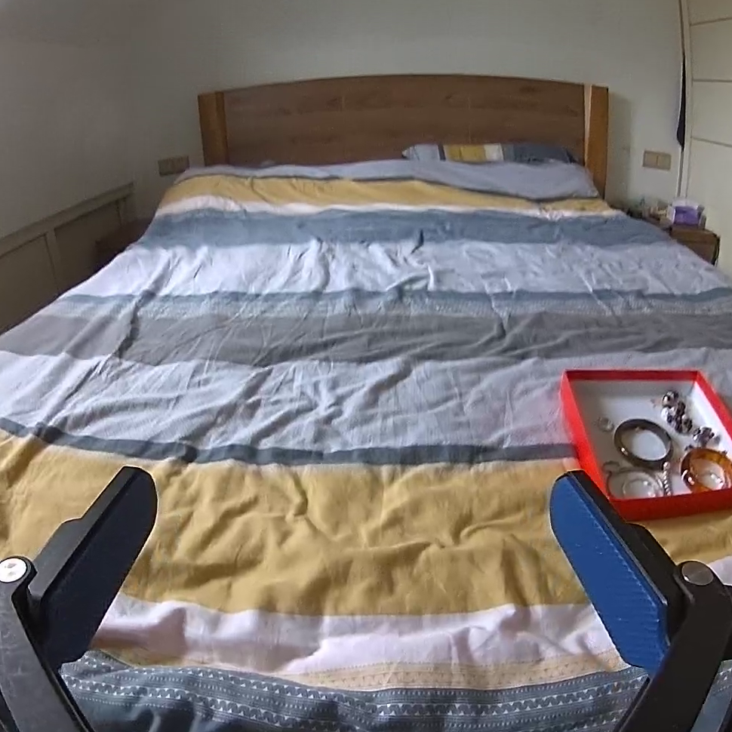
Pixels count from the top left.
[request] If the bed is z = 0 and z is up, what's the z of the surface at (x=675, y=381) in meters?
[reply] 0.027 m
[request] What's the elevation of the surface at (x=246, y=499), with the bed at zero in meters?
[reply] 0.000 m
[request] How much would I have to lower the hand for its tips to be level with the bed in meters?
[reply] 0.239 m
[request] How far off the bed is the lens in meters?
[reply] 0.331 m
